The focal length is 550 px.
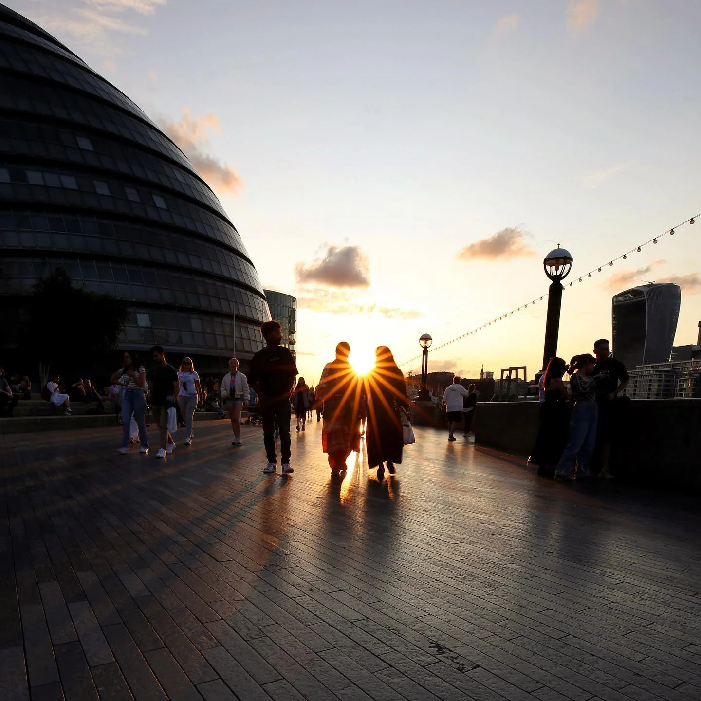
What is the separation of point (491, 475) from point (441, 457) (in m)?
2.83

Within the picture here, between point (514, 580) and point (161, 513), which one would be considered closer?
point (514, 580)

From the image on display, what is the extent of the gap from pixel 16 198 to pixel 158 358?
34.2 metres

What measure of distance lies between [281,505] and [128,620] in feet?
10.1

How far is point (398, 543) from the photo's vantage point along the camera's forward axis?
14.6ft

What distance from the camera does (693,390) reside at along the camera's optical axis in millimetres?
16656

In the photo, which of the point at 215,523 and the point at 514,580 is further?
the point at 215,523

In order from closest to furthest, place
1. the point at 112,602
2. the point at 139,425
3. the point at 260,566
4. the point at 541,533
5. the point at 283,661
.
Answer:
1. the point at 283,661
2. the point at 112,602
3. the point at 260,566
4. the point at 541,533
5. the point at 139,425

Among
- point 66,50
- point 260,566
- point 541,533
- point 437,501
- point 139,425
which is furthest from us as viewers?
point 66,50

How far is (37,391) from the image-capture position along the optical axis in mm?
35062

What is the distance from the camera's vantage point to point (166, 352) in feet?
136

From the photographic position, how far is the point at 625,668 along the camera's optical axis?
2422 mm

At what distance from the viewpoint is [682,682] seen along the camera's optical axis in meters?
2.30

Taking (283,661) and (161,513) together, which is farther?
(161,513)

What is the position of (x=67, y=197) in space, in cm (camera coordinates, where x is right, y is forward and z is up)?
(-2026, 3919, 1098)

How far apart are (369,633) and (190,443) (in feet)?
36.9

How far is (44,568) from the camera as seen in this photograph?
371 cm

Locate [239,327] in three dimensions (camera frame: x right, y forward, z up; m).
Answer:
(-9.92, 48.75, 2.06)

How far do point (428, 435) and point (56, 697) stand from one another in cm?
1797

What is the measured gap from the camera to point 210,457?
10.3 meters

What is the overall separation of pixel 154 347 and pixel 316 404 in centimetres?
363

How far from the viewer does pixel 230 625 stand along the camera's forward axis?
9.25 feet

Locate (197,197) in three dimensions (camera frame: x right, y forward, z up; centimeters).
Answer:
(-1375, 4909, 1371)
